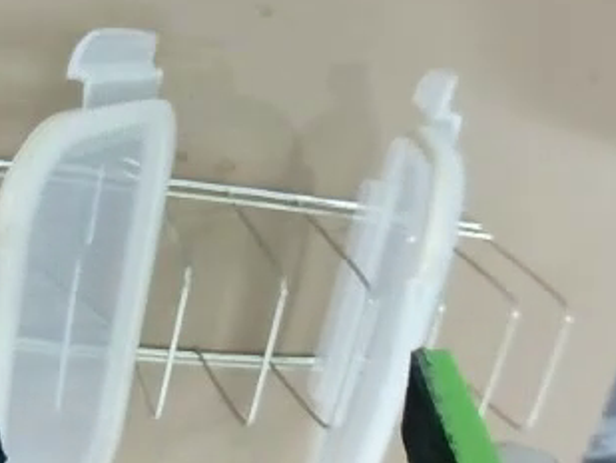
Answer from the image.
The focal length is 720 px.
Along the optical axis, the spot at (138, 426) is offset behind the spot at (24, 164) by 200 mm.
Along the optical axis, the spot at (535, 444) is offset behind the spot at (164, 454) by 98 mm.
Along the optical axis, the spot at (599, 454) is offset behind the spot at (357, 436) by 1429 mm.
